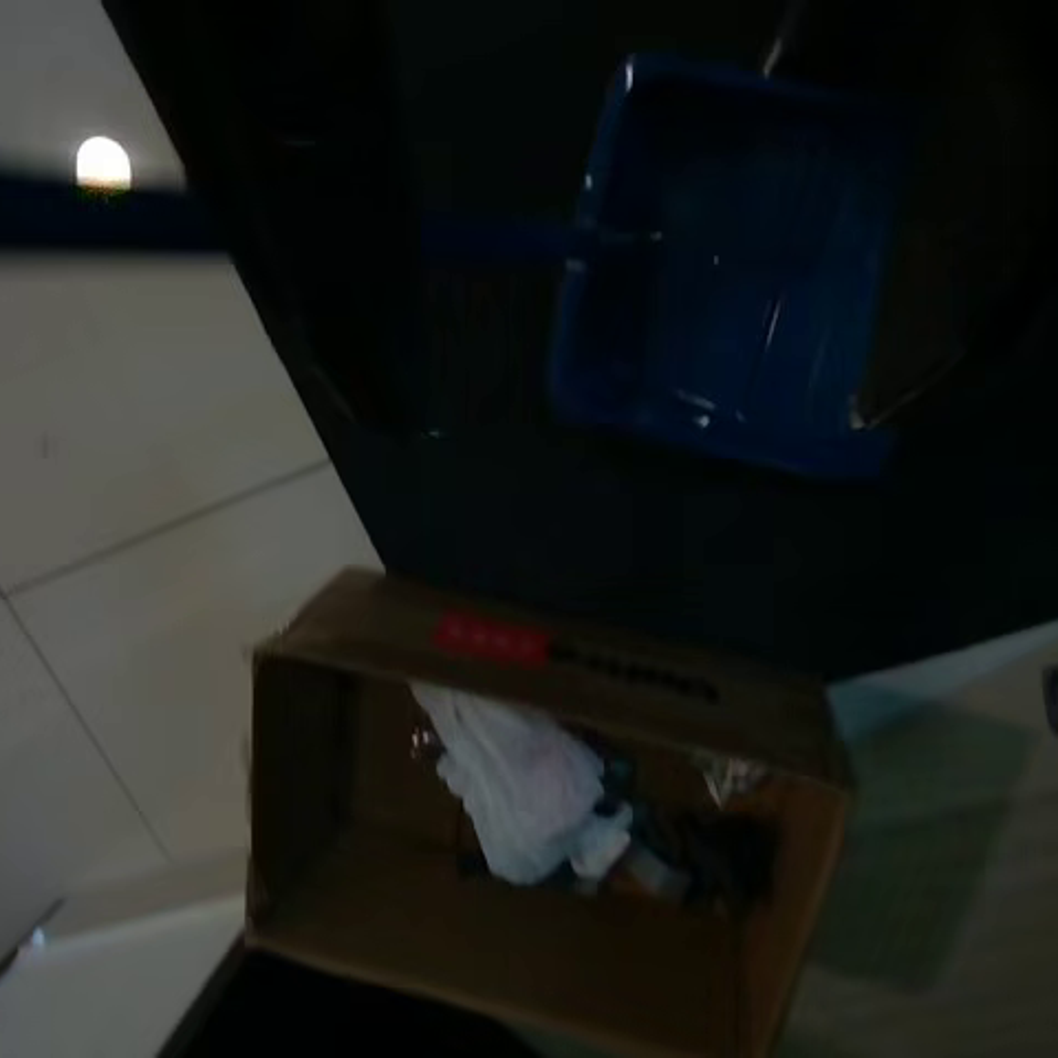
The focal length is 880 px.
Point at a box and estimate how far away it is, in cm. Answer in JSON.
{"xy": [706, 990], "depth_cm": 72.2}
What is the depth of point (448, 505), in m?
0.743
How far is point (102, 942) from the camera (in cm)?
80.6
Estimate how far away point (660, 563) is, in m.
0.730
